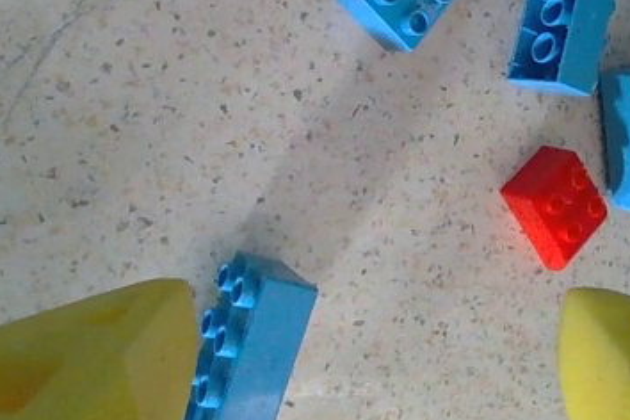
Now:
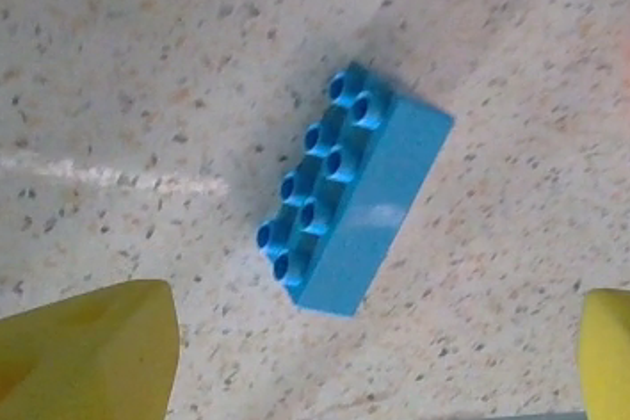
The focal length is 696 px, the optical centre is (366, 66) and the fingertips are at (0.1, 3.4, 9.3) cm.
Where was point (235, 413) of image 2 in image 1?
out of view
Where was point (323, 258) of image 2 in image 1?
out of view
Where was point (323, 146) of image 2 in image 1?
[213, 329]
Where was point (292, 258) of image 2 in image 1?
out of view
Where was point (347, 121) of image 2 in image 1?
[232, 304]
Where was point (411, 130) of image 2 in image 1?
[281, 304]
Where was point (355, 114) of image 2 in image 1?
[234, 297]
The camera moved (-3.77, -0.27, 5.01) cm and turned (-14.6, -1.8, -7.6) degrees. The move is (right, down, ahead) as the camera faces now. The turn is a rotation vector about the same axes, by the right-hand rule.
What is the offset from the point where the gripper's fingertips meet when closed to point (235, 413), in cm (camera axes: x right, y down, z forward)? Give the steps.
Match in image 1: out of view, so can't triangulate
Depth by eye ≈ 22.6 cm
Right of the camera = (x - centre x) * depth / focal length = (235 - 366) * 22.6 / 696 = -4.3 cm
Down from the camera = (y - centre y) * depth / focal length = (413 - 66) * 22.6 / 696 = 11.3 cm
Offset = (right, down, depth) - fingertips = (-4.3, 11.3, 22.6) - (0.1, 3.4, 9.3) = (-4.4, 7.9, 13.3) cm
Would the fingertips close on that exact spot? no
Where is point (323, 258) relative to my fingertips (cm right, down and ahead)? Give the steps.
Match in image 1: out of view, so can't triangulate
Depth by eye ≈ 18.2 cm
Right of the camera = (x - centre x) * depth / focal length = (323 - 366) * 18.2 / 696 = -1.1 cm
Down from the camera = (y - centre y) * depth / focal length = (258 - 66) * 18.2 / 696 = 5.0 cm
Offset = (right, down, depth) - fingertips = (-1.1, 5.0, 18.2) - (0.1, 3.4, 9.3) = (-1.2, 1.6, 8.9) cm
Would the fingertips close on that exact spot? no
